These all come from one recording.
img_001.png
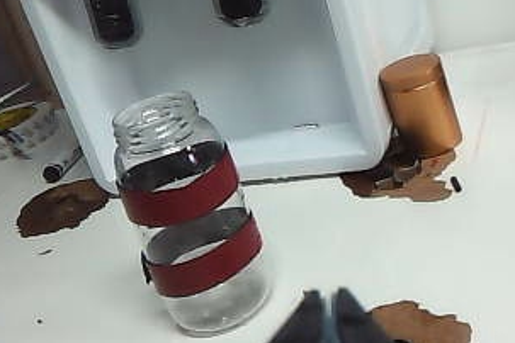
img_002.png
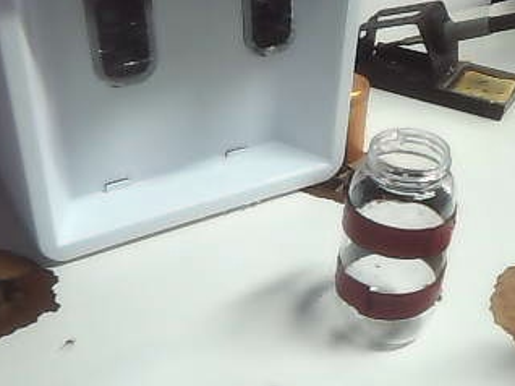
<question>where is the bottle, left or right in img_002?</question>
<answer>right</answer>
